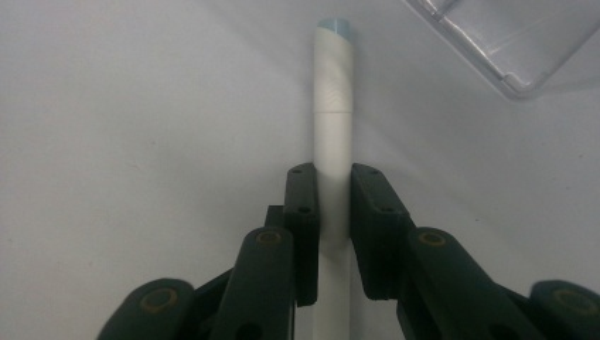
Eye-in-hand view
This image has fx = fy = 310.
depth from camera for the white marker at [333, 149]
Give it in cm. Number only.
8.4

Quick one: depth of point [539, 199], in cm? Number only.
10.5

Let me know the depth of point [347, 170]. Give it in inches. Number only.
3.4

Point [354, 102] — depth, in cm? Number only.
10.4

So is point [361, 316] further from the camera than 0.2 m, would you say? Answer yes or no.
no

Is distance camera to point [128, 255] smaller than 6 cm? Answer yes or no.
no

